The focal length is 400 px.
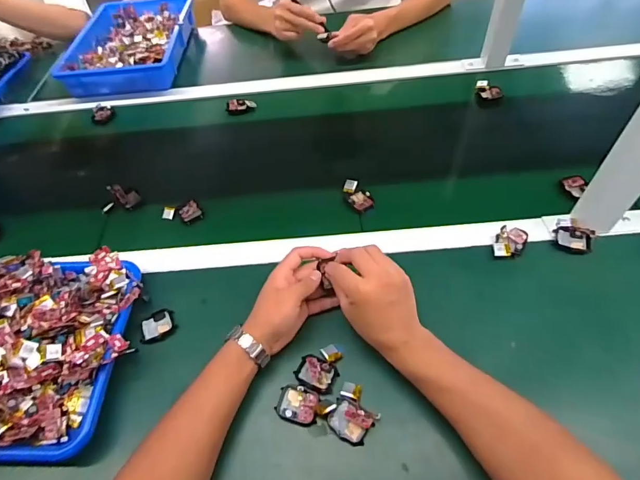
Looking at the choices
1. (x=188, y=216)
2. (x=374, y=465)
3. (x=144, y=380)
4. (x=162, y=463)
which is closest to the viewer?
(x=162, y=463)

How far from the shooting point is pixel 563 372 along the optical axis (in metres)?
0.494

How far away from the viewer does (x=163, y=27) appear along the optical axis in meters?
0.978

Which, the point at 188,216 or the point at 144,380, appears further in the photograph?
the point at 188,216

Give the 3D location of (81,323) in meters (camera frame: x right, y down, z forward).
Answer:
(-0.290, 0.101, 0.487)

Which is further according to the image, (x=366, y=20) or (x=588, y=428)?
(x=366, y=20)

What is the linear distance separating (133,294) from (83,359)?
0.094 m

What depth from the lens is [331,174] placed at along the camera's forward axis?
1.382 metres

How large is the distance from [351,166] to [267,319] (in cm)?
99.5

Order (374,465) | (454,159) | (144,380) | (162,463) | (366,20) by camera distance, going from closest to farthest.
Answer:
1. (162,463)
2. (374,465)
3. (144,380)
4. (366,20)
5. (454,159)

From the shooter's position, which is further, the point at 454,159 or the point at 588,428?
the point at 454,159

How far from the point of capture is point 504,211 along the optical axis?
1163 millimetres

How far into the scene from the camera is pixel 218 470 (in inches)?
16.39

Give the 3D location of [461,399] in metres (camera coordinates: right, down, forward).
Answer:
(0.135, 0.153, 0.389)

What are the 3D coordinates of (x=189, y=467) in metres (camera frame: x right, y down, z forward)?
(-0.128, 0.224, 0.395)

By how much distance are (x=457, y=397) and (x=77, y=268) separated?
19.88 inches

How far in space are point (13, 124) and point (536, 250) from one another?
100.7cm

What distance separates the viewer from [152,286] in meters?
0.552

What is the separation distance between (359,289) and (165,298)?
0.909ft

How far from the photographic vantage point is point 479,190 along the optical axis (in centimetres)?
118.9

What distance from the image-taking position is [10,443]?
1.392 ft

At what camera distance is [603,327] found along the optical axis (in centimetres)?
49.1

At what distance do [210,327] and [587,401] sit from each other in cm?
47.1
